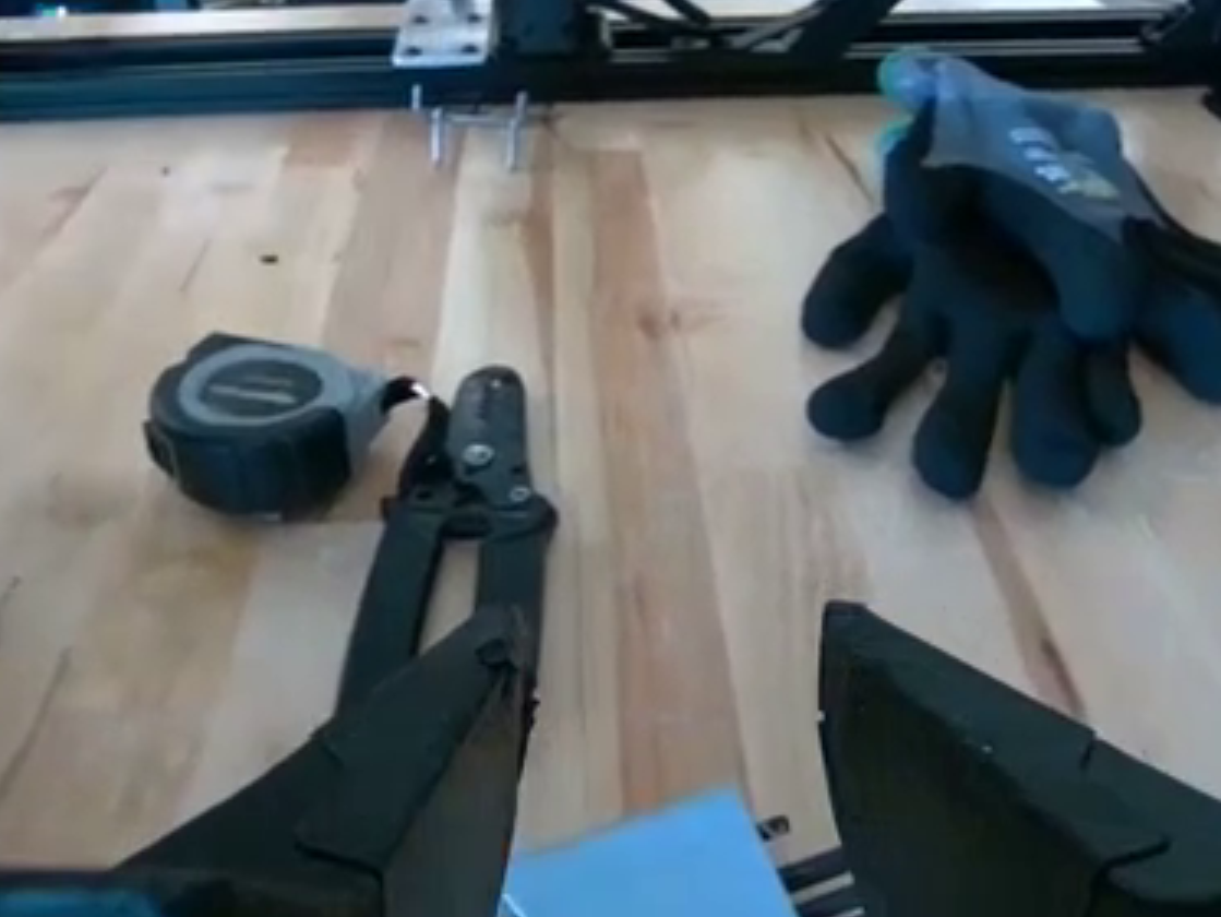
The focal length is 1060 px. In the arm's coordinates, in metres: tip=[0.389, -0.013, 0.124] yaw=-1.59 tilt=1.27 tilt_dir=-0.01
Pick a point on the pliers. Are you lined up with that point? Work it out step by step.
Pliers: pixel (450, 512)
Spot straight below the gripper: below the picture
Offset right in the picture: about -0.054 m
Offset up in the picture: about 0.163 m
Picture right, in the arm's axes = (cos(yaw), sin(yaw)) = (cos(-1.59), sin(-1.59)) = (-0.019, -1.000)
Picture up, in the arm's axes = (-sin(yaw), cos(yaw)) = (1.000, -0.019)
Move = offset right * picture right + offset up * picture up = -0.054 * (-0.019, -1.000) + 0.163 * (1.000, -0.019) = (0.164, 0.051) m
Target = tip + move = (0.389, -0.013) + (0.164, 0.051) = (0.553, 0.038) m
Length of the move = sqrt(0.164^2 + 0.051^2) = 0.172 m
Lined up (within 0.02 m)? 0.172 >= 0.02, so no
